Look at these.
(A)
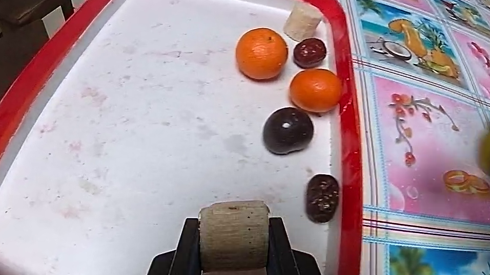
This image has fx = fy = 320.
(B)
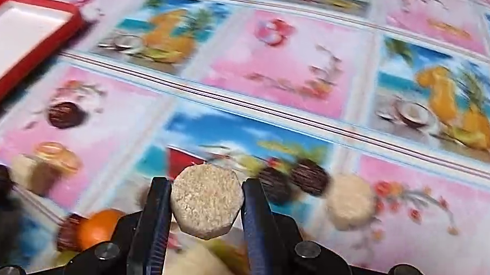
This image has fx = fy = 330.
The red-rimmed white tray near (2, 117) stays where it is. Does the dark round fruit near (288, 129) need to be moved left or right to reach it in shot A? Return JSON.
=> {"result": "left"}
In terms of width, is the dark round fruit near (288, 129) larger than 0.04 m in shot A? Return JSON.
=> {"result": false}
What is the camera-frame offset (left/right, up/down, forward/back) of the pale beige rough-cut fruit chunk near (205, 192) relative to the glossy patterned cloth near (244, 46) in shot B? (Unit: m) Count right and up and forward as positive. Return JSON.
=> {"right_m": -0.039, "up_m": -0.086, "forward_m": -0.208}
